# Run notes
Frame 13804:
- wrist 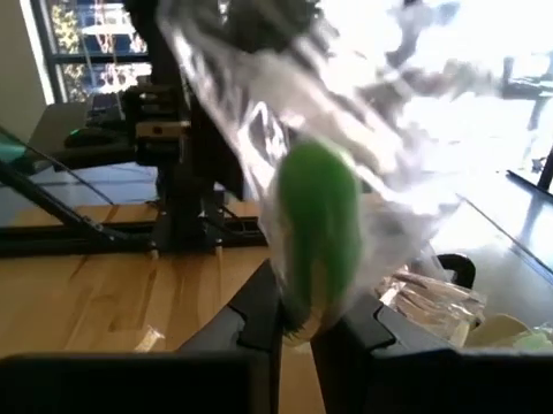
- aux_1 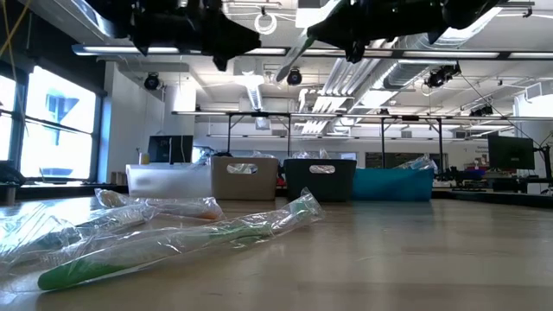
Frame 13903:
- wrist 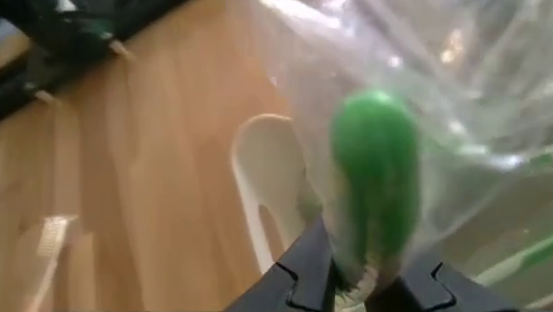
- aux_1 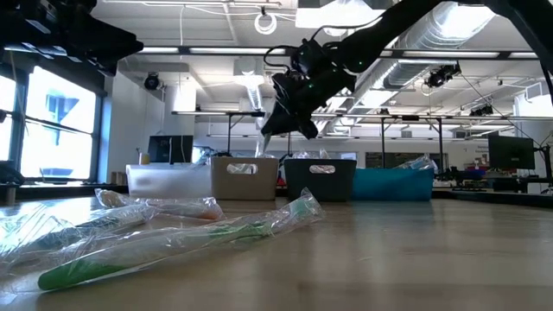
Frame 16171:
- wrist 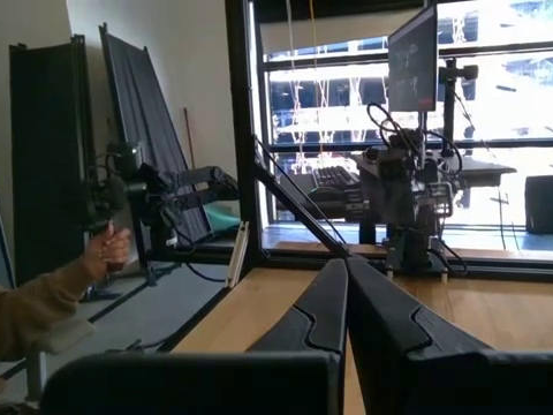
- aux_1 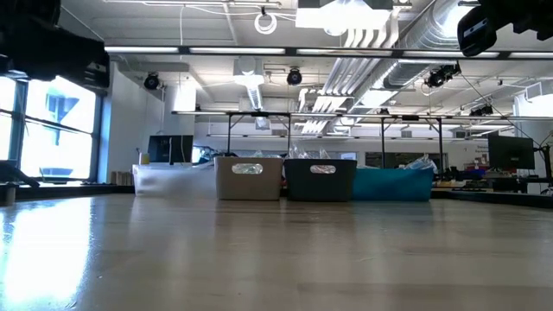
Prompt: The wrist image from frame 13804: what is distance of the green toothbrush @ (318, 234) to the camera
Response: Depth: 46 mm.

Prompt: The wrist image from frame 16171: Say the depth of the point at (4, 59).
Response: It's roughly 2776 mm from the lens.

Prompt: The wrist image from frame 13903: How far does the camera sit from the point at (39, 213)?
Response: About 392 mm.

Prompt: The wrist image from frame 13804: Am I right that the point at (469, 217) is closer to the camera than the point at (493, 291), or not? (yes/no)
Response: no

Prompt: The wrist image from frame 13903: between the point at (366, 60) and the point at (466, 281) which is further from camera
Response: The more distant is the point at (366, 60).

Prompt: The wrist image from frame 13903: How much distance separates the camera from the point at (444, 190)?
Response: Its depth is about 167 mm.

